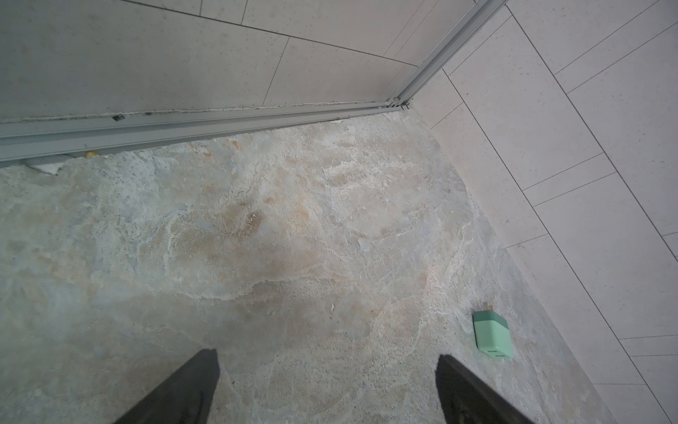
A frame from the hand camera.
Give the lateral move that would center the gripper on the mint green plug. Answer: Right 0.203 metres.
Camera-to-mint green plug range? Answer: ~0.297 metres.
